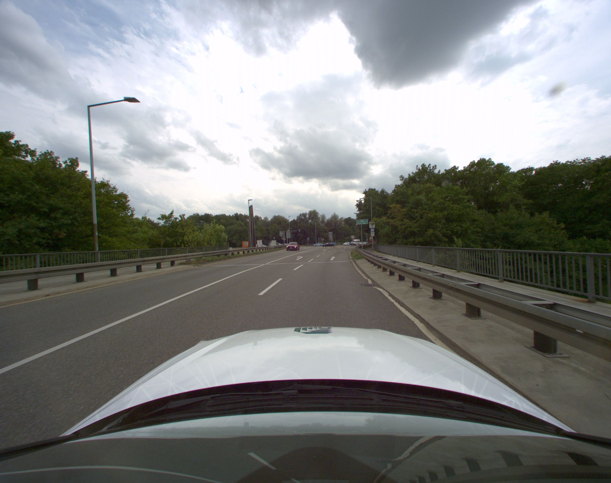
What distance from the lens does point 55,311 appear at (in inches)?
196

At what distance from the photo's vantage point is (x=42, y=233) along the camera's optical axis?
10849mm

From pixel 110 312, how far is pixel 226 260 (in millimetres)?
13519

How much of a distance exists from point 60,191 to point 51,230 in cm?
278

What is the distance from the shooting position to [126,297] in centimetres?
618

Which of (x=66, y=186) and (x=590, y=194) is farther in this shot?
(x=590, y=194)

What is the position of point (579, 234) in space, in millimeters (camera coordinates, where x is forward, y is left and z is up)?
(36265, -42735, 857)

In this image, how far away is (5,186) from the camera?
429 inches

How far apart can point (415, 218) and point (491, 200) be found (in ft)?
87.1

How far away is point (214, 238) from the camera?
978 inches

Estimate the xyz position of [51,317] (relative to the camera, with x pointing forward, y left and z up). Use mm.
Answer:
(4589, 5176, -1534)

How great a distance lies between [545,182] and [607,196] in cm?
1059

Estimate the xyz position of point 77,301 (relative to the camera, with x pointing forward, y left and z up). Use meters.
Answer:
(5.81, 5.90, -1.55)

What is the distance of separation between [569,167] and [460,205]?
2813 centimetres

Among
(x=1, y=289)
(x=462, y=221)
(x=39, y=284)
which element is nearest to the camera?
(x=1, y=289)

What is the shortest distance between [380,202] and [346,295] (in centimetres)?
3578

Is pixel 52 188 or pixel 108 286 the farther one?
pixel 52 188

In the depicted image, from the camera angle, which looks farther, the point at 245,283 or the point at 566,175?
the point at 566,175

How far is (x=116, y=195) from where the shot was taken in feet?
55.0

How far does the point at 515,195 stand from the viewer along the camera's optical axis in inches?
1602

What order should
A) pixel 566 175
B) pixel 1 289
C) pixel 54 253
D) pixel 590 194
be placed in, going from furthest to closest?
pixel 566 175
pixel 590 194
pixel 54 253
pixel 1 289

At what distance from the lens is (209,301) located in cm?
574

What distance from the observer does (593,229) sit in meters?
34.0
